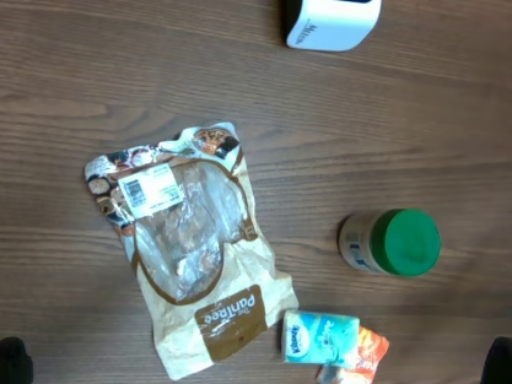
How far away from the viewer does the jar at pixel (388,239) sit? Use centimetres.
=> 37.4 centimetres, roughly.
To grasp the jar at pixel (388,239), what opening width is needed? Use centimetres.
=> Something like 6.2 centimetres.
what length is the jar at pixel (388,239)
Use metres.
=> 0.101 metres, roughly.
